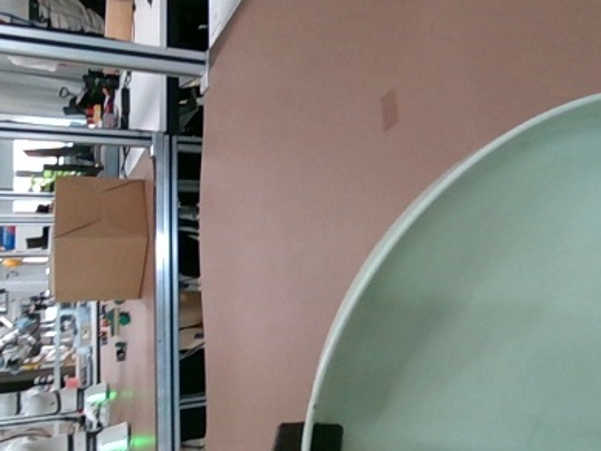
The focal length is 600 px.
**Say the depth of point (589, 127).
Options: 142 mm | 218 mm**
142 mm

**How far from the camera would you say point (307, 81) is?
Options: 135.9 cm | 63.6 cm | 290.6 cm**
63.6 cm

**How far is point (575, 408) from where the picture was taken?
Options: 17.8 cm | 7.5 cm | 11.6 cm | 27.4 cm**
17.8 cm

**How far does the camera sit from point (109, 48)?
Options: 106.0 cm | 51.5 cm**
106.0 cm

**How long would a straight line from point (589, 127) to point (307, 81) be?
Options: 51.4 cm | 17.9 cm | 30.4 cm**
51.4 cm

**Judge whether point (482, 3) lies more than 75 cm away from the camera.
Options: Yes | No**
No

